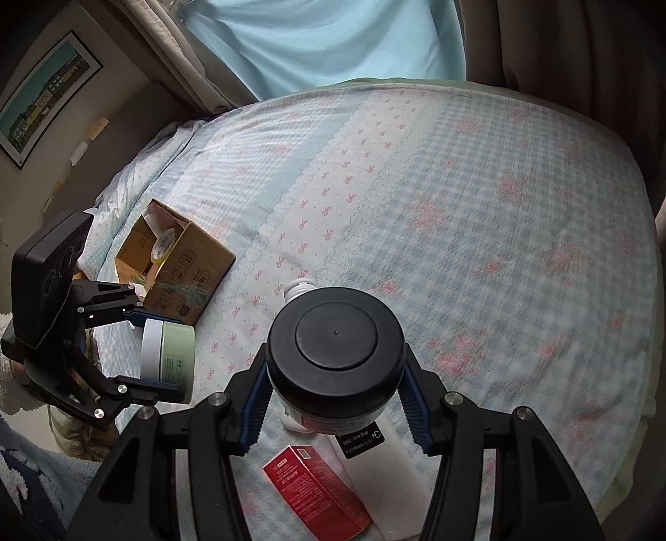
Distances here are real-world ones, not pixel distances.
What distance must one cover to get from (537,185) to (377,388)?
0.31 m

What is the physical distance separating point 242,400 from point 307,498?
0.520ft

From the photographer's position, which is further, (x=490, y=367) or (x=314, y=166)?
(x=314, y=166)

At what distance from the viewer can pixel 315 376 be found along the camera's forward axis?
0.252 feet

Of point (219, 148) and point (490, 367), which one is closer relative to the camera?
point (490, 367)

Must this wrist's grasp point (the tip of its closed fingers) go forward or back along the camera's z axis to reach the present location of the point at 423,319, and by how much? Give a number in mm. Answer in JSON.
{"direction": "forward", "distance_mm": 93}

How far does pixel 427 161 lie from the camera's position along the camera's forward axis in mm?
298

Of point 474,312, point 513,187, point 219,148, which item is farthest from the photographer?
point 219,148

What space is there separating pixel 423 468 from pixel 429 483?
0.62 inches

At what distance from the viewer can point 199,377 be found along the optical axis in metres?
0.30

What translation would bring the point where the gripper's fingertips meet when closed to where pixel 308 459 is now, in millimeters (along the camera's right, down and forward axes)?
(-23, 114, 51)

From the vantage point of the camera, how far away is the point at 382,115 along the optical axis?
1.268ft

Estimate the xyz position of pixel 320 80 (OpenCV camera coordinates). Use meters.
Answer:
(-0.052, -0.788, 0.767)

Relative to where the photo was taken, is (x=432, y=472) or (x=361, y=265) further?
(x=361, y=265)

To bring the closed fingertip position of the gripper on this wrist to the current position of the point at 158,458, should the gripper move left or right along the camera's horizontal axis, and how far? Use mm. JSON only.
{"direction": "left", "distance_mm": 50}

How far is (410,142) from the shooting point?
328mm

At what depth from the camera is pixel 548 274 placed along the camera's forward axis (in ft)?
0.59

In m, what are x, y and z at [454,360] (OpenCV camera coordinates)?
(0.103, 0.066, 0.195)

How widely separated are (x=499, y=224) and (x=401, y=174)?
0.14 metres

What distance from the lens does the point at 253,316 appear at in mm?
306

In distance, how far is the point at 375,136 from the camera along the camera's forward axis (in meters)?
0.36

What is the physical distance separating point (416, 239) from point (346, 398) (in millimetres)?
221

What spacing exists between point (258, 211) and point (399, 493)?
0.41m

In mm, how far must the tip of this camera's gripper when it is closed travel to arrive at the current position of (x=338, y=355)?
50

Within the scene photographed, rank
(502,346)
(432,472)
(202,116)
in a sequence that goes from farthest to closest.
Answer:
(202,116), (502,346), (432,472)

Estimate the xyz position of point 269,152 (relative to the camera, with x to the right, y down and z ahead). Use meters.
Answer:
(-0.134, -0.273, 0.475)

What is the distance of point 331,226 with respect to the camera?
0.31 metres
